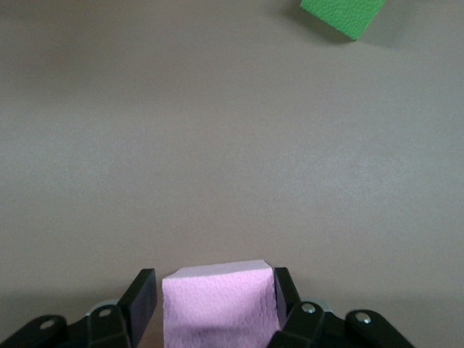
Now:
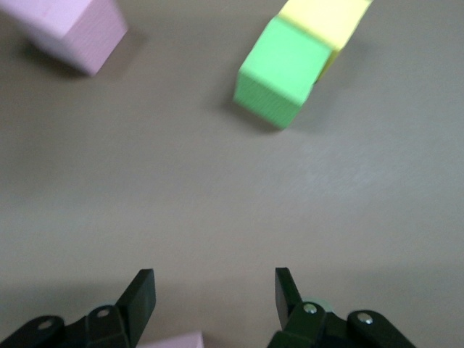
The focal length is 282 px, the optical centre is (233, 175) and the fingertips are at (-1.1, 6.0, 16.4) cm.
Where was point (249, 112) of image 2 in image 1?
[318, 18]
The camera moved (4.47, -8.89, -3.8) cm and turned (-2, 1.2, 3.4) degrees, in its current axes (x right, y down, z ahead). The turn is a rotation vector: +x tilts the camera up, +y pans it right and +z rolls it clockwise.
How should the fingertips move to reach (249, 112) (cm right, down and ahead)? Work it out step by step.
Same point in image 1: (318, 18)
Lens distortion: small
With the camera's turn undone = (318, 18) rotated by (2, -1.2, -3.4) degrees = (303, 1)
Parallax in y = 1 - 112 = -111 px
Pixels from centre = 1 - 175 = -174 px
Depth = (focal length · move down - pixels from centre · move ahead) / parallax = (282 · (-8.89) - (-174) · (-3.8)) / (-111) = (-2506.98 - 661.2) / (-111) = -3168.18 / (-111) = 28.5 cm
Right of the camera = (x - centre x) · depth / focal length = (249 - 233) · 28.5 / 282 = 1.6 cm
Down from the camera = (y - centre y) · depth / focal length = (112 - 175) · 28.5 / 282 = -6.4 cm
Offset = (right, down, depth) - fingertips = (1.6, -6.4, 28.5) - (-1.1, 6.0, 16.4) = (2.7, -12.4, 12.1) cm
Is that point where the fingertips would close? no
